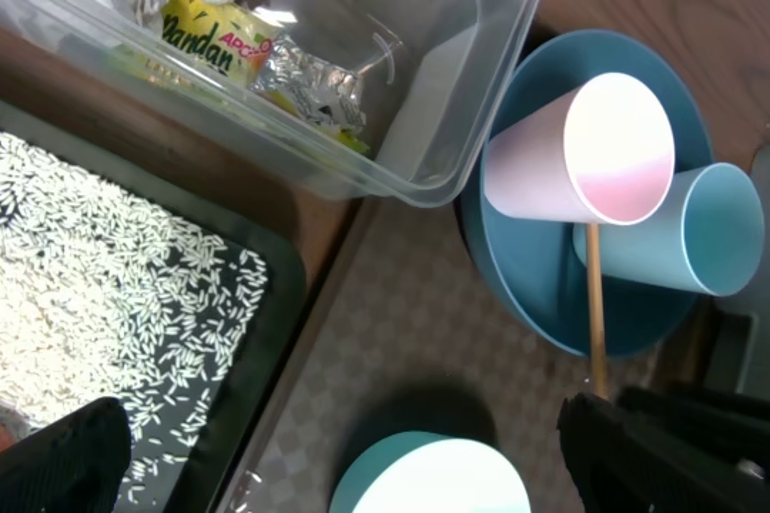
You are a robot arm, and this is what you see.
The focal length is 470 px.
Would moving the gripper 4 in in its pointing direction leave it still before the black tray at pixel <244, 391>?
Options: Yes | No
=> Yes
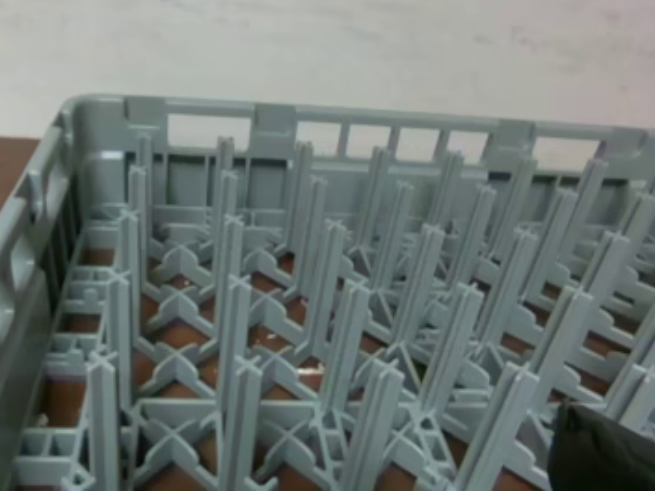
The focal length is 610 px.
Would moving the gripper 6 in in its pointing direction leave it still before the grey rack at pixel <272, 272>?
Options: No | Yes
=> Yes
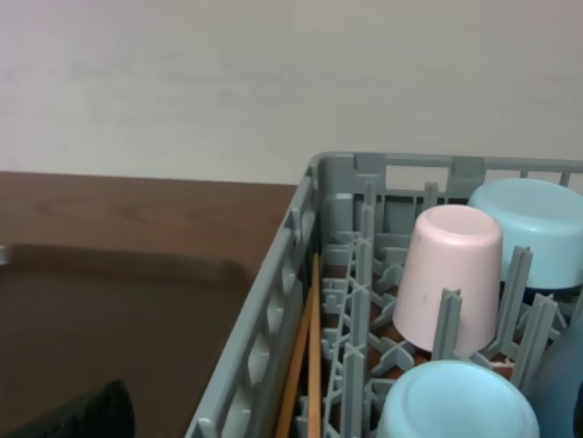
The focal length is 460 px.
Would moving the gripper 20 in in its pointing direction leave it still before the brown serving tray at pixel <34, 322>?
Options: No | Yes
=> No
